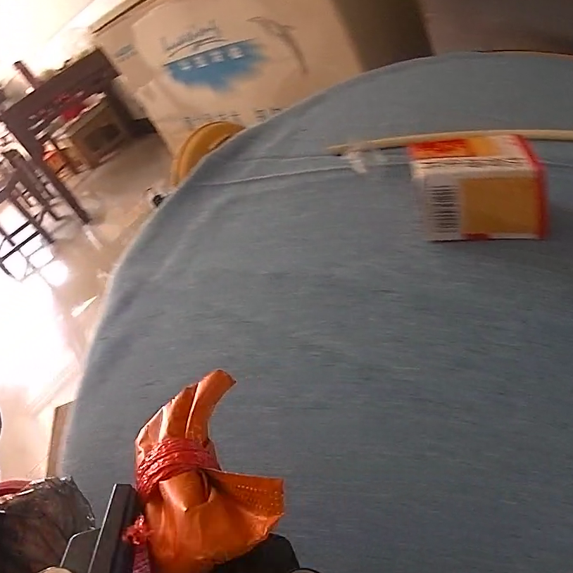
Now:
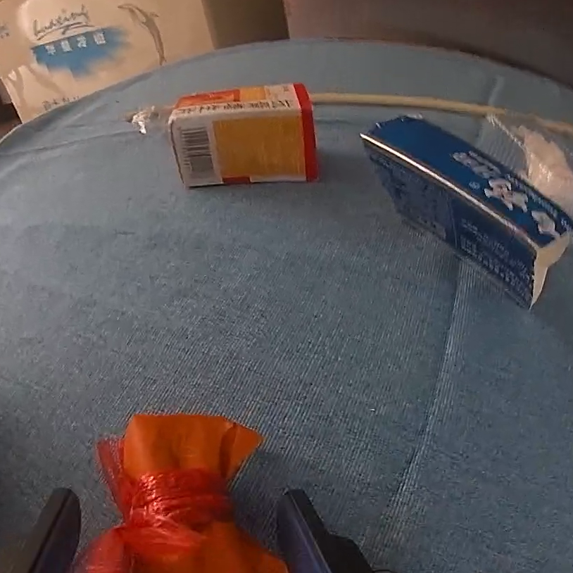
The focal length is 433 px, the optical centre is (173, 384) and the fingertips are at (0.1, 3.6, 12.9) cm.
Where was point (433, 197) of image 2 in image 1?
out of view
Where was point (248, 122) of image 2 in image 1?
[492, 181]
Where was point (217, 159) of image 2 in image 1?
[464, 217]
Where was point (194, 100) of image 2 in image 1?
[427, 150]
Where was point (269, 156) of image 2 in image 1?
[509, 216]
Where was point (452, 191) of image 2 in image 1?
out of view
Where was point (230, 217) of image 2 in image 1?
[482, 278]
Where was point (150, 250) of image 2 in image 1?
[418, 312]
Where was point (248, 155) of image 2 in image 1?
[492, 214]
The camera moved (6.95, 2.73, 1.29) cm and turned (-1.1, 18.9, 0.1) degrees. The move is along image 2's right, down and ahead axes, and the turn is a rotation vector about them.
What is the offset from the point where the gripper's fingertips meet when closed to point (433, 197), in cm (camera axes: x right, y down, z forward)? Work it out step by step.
Match in image 1: out of view, so can't triangulate
Estimated depth ≈ 14.0 cm
Right of the camera ≈ 10.6 cm
Down from the camera ≈ -7.6 cm
Offset = (right, down, depth) − fingertips = (10.6, -7.6, 14.0) − (0.1, 3.6, 12.9) = (10.5, -11.2, 1.1) cm
Between the fingers? no
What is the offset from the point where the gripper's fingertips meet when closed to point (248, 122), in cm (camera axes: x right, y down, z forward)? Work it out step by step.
Match in image 1: (492, 181)
Lens distortion: too large to triangulate
Estimated depth ≈ 20.2 cm
Right of the camera ≈ 4.1 cm
Down from the camera ≈ -14.3 cm
Offset = (right, down, depth) − fingertips = (4.1, -14.3, 20.2) − (0.1, 3.6, 12.9) = (4.0, -17.9, 7.3) cm
Between the fingers? no
